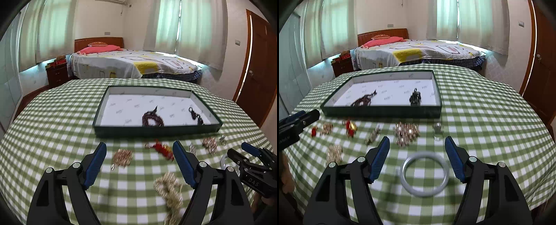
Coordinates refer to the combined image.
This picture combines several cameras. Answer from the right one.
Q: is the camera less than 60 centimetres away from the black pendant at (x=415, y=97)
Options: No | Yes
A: Yes
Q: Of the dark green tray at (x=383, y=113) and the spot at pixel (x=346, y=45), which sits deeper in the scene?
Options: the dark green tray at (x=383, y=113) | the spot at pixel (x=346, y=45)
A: the spot at pixel (x=346, y=45)
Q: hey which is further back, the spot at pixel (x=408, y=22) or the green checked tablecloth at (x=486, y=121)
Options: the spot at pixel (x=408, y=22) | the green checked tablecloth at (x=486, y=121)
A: the spot at pixel (x=408, y=22)
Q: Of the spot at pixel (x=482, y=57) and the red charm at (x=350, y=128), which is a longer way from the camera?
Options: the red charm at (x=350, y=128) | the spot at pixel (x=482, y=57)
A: the spot at pixel (x=482, y=57)
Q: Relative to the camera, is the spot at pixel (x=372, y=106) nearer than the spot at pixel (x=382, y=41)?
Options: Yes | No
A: Yes
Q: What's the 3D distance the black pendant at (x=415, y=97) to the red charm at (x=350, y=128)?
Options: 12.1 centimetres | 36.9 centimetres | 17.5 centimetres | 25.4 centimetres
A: 17.5 centimetres
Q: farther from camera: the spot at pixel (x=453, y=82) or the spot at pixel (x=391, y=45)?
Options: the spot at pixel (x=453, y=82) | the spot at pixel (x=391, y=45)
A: the spot at pixel (x=391, y=45)
